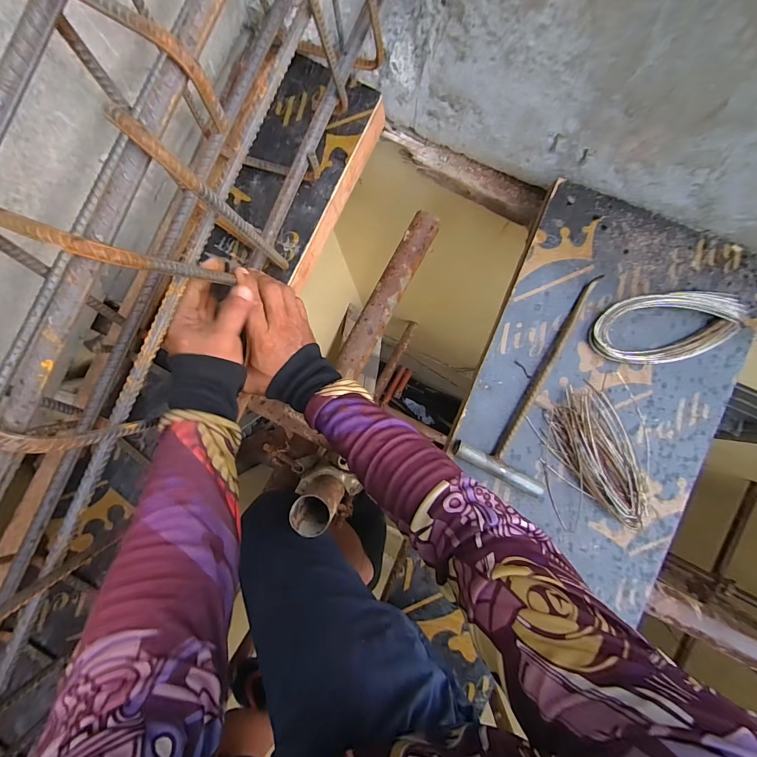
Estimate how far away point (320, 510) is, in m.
0.444
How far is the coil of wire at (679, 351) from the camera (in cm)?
45.8
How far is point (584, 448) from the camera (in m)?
0.436
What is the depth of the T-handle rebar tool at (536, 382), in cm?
46.0
